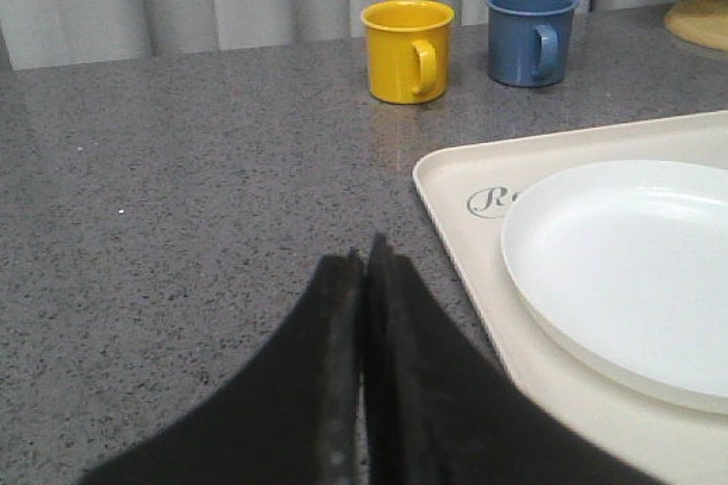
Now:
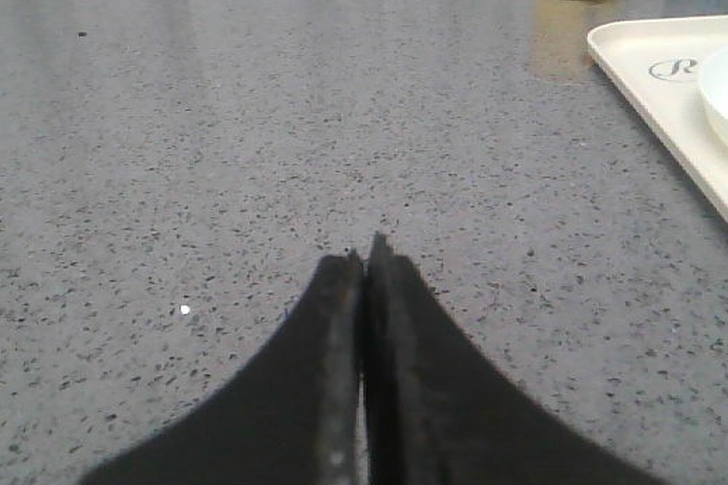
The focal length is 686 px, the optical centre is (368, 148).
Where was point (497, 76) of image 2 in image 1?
[334, 219]
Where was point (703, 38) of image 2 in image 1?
[512, 158]
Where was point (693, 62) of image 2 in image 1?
[504, 191]
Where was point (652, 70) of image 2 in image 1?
[469, 204]
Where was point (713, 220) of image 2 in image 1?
hidden
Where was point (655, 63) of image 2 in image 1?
[472, 194]
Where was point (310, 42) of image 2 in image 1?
[154, 182]
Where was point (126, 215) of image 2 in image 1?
out of view
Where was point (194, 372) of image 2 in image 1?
out of view
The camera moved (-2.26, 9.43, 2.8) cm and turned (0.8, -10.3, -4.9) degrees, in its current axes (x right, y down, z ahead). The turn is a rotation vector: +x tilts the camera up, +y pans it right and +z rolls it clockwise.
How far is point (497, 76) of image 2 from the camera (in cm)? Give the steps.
In image 1: (334, 219)
Lens distortion: small
Corrected for the turn = (334, 219) rotated by (-0.8, 10.3, 4.9) degrees = (451, 231)
Parallax in y = 231 - 76 = 155 px
Pixels from centre = 231 - 148 = 83 px
Depth = (focal length * move down - pixels from centre * move ahead) / parallax = (686 * 9.43 - 83 * 2.8) / 155 = (6468.98 - 232.4) / 155 = 6236.58 / 155 = 40.2 cm
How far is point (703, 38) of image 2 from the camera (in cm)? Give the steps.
In image 1: (512, 158)
Lens distortion: small
Corrected for the turn = (512, 158) rotated by (-0.8, 10.3, 4.9) degrees = (645, 187)
Parallax in y = 187 - 38 = 149 px
Pixels from centre = 187 - 148 = 39 px
Depth = (focal length * move down - pixels from centre * move ahead) / parallax = (686 * 9.43 - 39 * 2.8) / 149 = (6468.98 - 109.2) / 149 = 6359.78 / 149 = 42.7 cm
